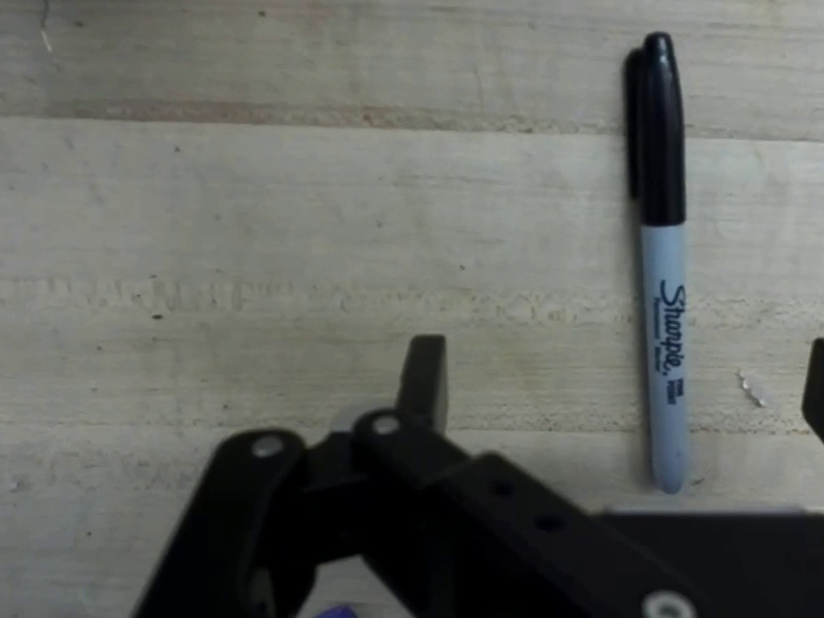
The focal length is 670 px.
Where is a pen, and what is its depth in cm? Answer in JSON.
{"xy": [655, 128], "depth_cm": 17.9}
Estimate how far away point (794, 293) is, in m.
0.203
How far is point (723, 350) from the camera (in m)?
0.207
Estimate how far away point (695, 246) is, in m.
0.198
